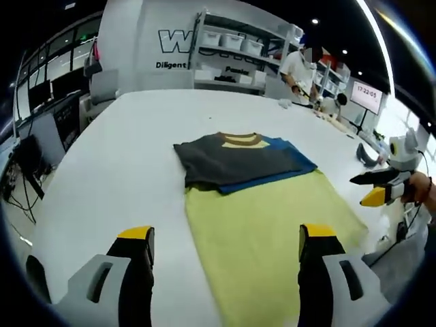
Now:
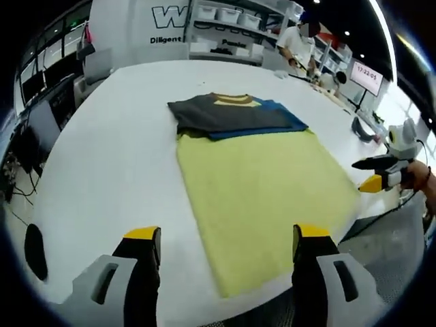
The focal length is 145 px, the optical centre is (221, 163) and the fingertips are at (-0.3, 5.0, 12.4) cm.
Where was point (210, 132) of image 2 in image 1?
[220, 185]
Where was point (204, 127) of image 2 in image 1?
[214, 180]
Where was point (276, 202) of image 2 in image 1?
[286, 256]
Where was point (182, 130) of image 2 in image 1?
[191, 184]
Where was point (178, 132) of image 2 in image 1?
[186, 185]
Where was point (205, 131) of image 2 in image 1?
[215, 184]
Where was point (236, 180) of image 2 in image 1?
[247, 239]
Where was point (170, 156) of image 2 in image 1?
[178, 209]
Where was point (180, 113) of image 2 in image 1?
[188, 161]
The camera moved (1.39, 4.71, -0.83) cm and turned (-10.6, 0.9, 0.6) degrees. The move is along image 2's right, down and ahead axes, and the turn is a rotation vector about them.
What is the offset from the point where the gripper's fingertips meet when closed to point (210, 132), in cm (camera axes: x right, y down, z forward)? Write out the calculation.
In image 1: (220, 185)
Lens distortion: small
With the camera's turn undone = (220, 185) rotated by (10.6, -0.9, -0.6) degrees = (218, 158)
Parallax in y = 158 - 132 = 26 px
Pixels from centre = 158 - 163 = -5 px
Depth = (focal length * move down - pixels from centre * move ahead) / parallax = (145 * 4.71 - (-5) * (-0.83)) / 26 = (682.95 - 4.15) / 26 = 678.8 / 26 = 26.1 cm
Right of the camera ~ -2.1 cm
Down from the camera ~ -5.7 cm
Offset = (right, down, depth) - fingertips = (-2.1, -5.7, 26.1) - (-0.3, 5.0, 12.4) = (-1.8, -10.7, 13.7) cm
Between the fingers? no
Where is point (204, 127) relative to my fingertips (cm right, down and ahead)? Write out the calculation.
In image 1: (214, 180)
Lens distortion: small
With the camera's turn undone = (214, 180) rotated by (10.6, -0.9, -0.6) degrees = (212, 153)
Parallax in y = 153 - 127 = 26 px
Pixels from centre = 153 - 163 = -10 px
Depth = (focal length * move down - pixels from centre * move ahead) / parallax = (145 * 4.71 - (-10) * (-0.83)) / 26 = (682.95 - 8.3) / 26 = 674.65 / 26 = 25.9 cm
Right of the camera ~ -3.2 cm
Down from the camera ~ -6.6 cm
Offset = (right, down, depth) - fingertips = (-3.2, -6.6, 25.9) - (-0.3, 5.0, 12.4) = (-2.9, -11.6, 13.5) cm
Between the fingers? no
